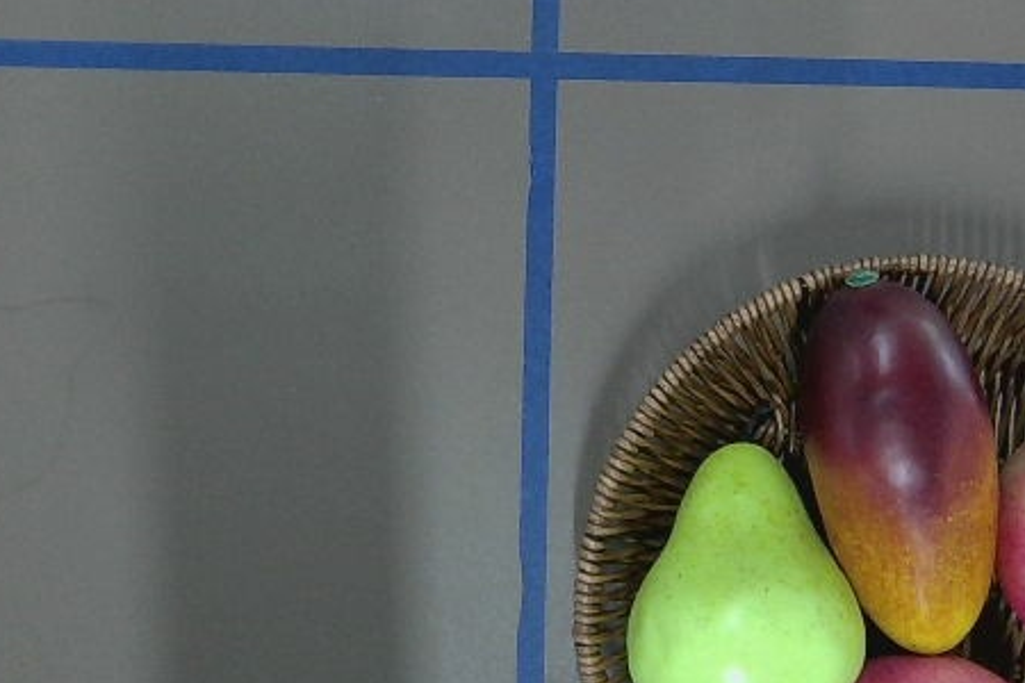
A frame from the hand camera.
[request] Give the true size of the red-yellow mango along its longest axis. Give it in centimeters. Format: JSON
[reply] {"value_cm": 11.7}
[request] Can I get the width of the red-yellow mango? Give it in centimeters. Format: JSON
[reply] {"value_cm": 5.7}
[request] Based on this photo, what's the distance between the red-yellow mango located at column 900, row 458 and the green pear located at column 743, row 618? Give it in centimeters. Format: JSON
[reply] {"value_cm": 6.8}
